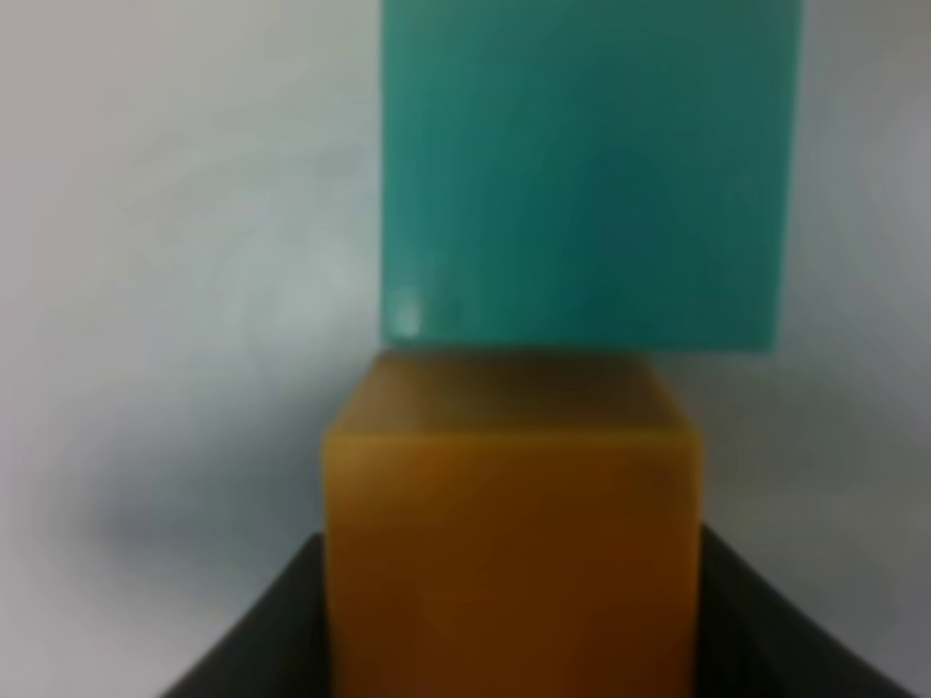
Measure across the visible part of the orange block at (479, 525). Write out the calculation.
Physical size ≈ 4.2 cm
Endpoints: (328, 525), (698, 525)
Size in the image = 698 − 328 = 370 px
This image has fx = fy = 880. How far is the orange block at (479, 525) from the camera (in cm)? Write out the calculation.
Depth = focal length × physical size ÷ size in the image = 880 × 4.2 ÷ 370 = 10.0 cm
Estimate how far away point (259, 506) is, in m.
0.135
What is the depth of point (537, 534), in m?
0.099
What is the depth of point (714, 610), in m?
0.104
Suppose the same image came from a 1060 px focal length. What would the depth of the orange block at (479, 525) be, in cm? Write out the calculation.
Depth = focal length × physical size ÷ size in the image = 1060 × 4.2 ÷ 370 = 12.0 cm
